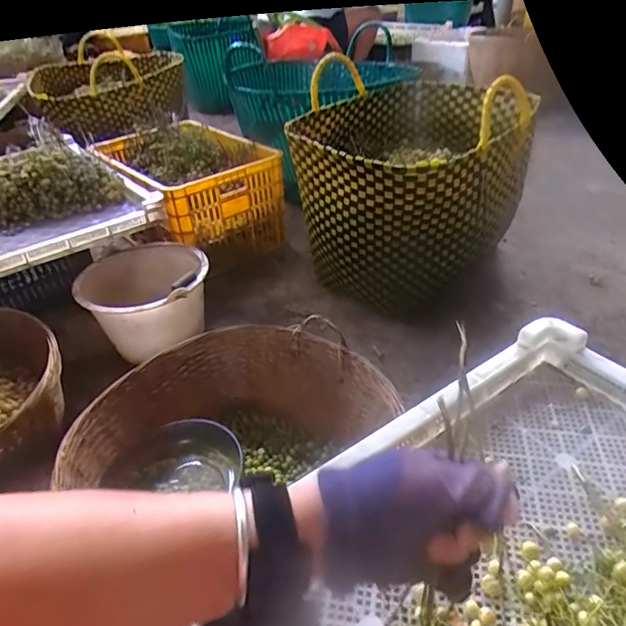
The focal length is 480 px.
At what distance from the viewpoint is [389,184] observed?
1016mm

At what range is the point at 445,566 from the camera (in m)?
0.295

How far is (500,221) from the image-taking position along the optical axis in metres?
1.227

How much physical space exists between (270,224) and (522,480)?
3.590 feet

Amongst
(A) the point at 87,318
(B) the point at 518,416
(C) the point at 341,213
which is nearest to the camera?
(B) the point at 518,416

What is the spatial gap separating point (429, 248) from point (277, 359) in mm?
453

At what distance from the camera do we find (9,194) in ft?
4.001

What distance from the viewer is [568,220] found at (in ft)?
5.249

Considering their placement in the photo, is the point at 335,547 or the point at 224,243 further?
the point at 224,243

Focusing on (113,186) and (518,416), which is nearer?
(518,416)

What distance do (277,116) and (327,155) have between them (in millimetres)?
524

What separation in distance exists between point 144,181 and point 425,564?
1.384 m

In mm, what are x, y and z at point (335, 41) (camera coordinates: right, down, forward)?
(117, -1389, 2464)

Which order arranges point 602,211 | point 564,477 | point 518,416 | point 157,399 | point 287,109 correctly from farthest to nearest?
point 602,211 → point 287,109 → point 157,399 → point 518,416 → point 564,477

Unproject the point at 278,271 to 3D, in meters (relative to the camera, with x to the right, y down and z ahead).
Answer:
(-0.099, -0.120, 1.391)

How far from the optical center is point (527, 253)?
1.466 metres

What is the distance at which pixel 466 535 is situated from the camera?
11.47 inches

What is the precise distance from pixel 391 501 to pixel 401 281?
93.9 cm

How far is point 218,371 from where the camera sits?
955 millimetres

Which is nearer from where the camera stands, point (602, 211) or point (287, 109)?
point (287, 109)

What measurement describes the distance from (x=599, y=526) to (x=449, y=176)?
720 millimetres

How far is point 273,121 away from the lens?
59.50 inches

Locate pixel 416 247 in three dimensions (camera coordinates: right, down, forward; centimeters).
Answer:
(24.1, -15.3, 112.5)
